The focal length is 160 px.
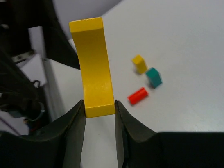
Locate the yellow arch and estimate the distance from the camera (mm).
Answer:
[93,63], 137 mm

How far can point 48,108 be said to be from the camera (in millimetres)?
538

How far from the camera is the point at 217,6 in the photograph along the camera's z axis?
47.2 centimetres

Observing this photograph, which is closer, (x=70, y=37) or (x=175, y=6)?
(x=175, y=6)

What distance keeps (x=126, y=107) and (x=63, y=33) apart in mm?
262

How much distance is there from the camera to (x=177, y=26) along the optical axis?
49.6 centimetres

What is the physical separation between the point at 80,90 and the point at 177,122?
31.1cm

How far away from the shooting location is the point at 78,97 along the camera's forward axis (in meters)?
0.52

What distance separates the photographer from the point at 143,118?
396 millimetres

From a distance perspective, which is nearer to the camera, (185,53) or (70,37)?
(185,53)

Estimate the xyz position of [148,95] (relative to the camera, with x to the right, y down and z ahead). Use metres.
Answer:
(0.095, 0.030, 0.421)

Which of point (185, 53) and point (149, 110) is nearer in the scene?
point (149, 110)

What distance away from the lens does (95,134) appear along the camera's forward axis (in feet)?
1.40

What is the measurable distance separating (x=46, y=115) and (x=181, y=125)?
407mm

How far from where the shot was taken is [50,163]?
0.06 m

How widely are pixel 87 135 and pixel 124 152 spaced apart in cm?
39.1

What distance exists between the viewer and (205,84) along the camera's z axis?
37.5 centimetres

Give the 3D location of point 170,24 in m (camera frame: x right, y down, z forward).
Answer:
(0.186, -0.187, 0.511)
